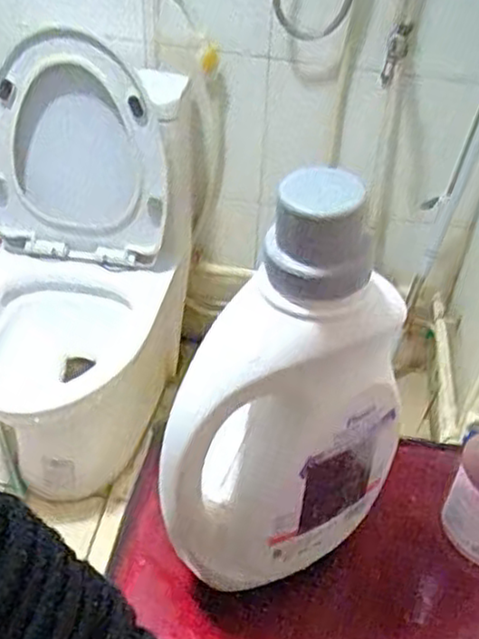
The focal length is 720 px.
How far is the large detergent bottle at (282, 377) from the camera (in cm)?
45.8
